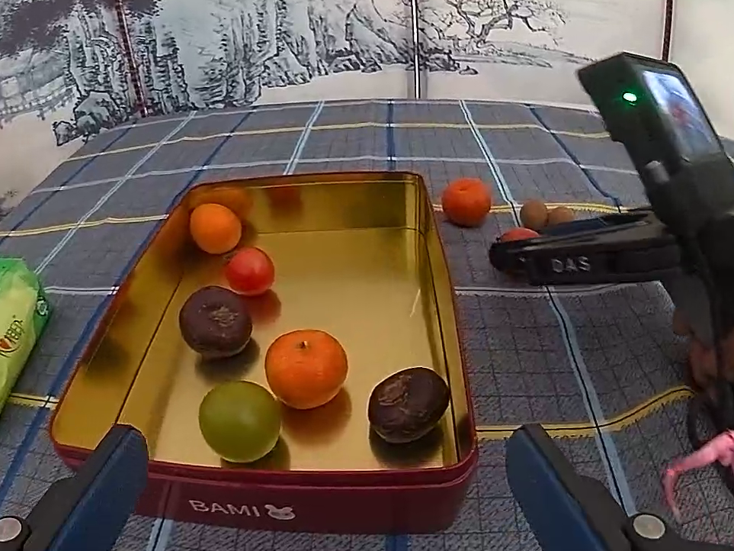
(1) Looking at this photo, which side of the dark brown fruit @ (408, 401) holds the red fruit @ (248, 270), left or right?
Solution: left
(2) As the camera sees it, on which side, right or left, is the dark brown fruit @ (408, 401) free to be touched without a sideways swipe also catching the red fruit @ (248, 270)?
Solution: right
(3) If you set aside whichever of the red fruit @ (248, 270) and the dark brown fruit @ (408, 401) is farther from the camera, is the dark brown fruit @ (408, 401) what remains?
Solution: yes
